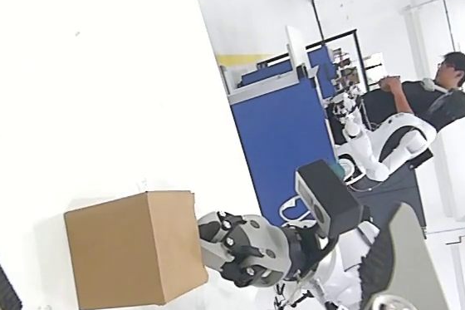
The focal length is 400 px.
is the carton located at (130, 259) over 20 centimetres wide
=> Nope.
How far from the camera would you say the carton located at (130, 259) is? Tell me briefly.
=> The carton located at (130, 259) appears at a camera distance of 29.9 centimetres.
